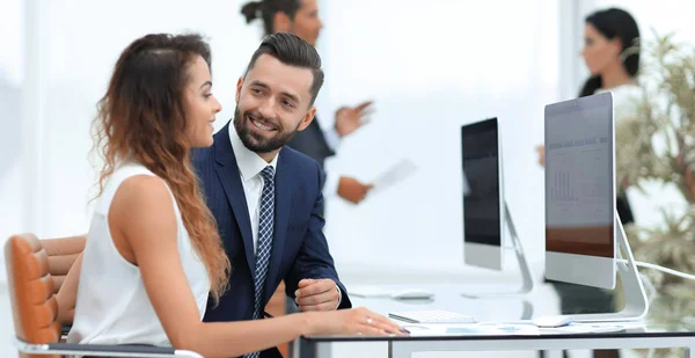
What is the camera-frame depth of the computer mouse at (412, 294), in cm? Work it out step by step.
Opposite edges: (391, 296), (434, 294)
Real size across the line of sight ~ 13.0 cm
Size in the image = sqrt((434 - 391)**2 + (296 - 294)**2) = 43 px
Focal length ~ 900 px
Distance = focal length * real size / size in the image = 900 * 13.0 / 43 = 272.1 cm
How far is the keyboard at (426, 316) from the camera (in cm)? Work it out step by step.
Opposite edges: (388, 316), (472, 317)
Real size across the line of sight ~ 19.3 cm
Size in the image = sqrt((472 - 388)**2 + (317 - 316)**2) = 84 px
Distance = focal length * real size / size in the image = 900 * 19.3 / 84 = 206.8 cm
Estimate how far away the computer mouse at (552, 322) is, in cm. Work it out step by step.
Opposite edges: (532, 321), (572, 321)
Real size across the line of sight ~ 8.7 cm
Size in the image = 572 - 532 = 40 px
Distance = focal length * real size / size in the image = 900 * 8.7 / 40 = 195.7 cm
